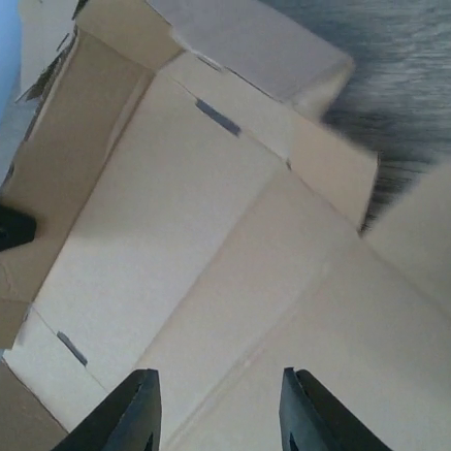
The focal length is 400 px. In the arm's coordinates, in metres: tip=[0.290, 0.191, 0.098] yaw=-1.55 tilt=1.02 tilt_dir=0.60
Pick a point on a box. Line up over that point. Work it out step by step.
Box: at (200, 255)
Where the gripper would land: (370, 394)
Error right in the picture ≈ -0.085 m
Error up in the picture ≈ 0.075 m
Picture right, in the arm's axes = (cos(yaw), sin(yaw)) = (cos(-1.55), sin(-1.55)) = (0.021, -1.000)
Picture up, in the arm's axes = (-sin(yaw), cos(yaw)) = (1.000, 0.021)
Move = error right · picture right + error up · picture up = -0.085 · (0.021, -1.000) + 0.075 · (1.000, 0.021) = (0.073, 0.087) m
New position = tip + move = (0.290, 0.191) + (0.073, 0.087) = (0.363, 0.278) m
Length of the move = √(0.073² + 0.087²) = 0.114 m
Lined up before the move (within 0.02 m)? 0.114 ≥ 0.02, so no
